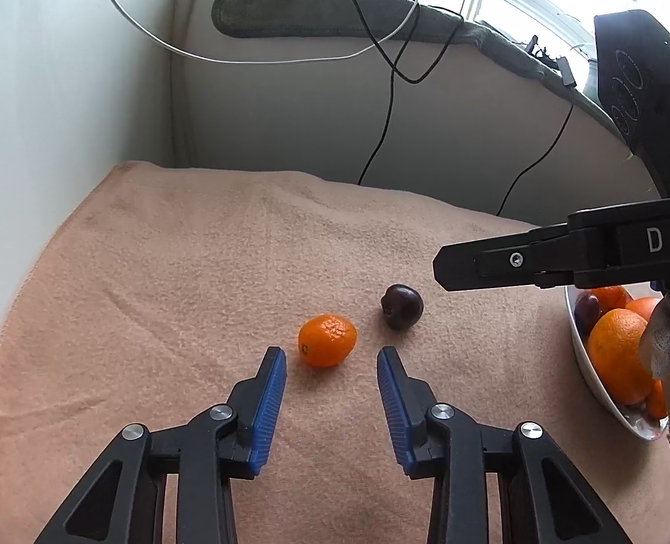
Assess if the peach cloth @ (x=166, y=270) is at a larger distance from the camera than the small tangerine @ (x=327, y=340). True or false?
true

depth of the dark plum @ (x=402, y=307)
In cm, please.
15.8 cm

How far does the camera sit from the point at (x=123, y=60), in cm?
16.8 cm

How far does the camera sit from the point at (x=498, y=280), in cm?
10.0 cm

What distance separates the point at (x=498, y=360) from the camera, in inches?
6.4 in

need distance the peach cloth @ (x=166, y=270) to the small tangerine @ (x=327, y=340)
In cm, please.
10.3 cm

